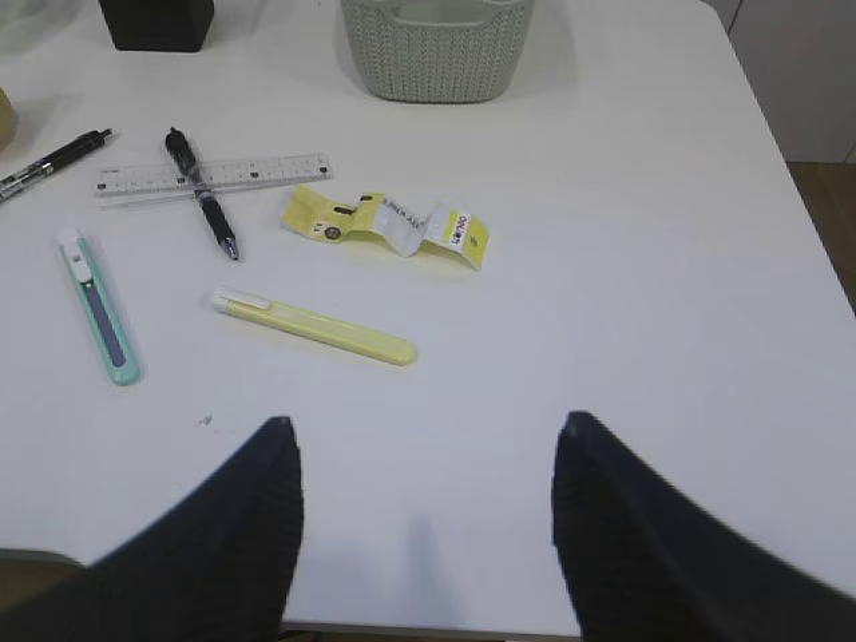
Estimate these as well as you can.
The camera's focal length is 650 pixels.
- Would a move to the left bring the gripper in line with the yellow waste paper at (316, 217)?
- Yes
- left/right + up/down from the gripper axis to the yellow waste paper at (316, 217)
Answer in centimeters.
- Left 6.9 cm and down 6.6 cm
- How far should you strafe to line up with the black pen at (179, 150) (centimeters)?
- Left 17.1 cm
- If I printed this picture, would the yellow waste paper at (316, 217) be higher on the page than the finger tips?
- Yes
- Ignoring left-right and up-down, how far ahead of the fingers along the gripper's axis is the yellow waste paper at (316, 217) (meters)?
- 0.341 m
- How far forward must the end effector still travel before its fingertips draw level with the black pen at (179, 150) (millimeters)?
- 389 mm
